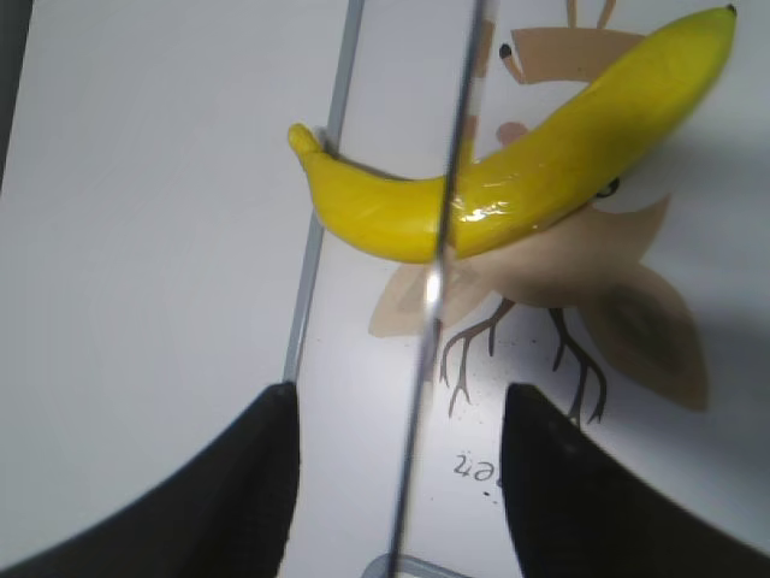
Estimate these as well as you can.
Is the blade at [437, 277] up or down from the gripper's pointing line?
In the gripper frame, the vertical direction toward the blade at [437, 277] is down.
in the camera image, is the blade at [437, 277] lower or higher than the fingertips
The blade at [437, 277] is higher in the camera image.
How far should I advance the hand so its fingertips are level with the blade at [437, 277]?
5.7 in along the approach axis.
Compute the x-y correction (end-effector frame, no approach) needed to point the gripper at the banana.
1.8 in right and 0.9 in up to line up with the banana.
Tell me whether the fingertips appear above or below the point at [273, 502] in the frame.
In the frame, the fingertips are above the point at [273, 502].
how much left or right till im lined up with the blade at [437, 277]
0.7 in right, more or less.
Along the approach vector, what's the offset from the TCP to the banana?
I'd say 4.6 in.
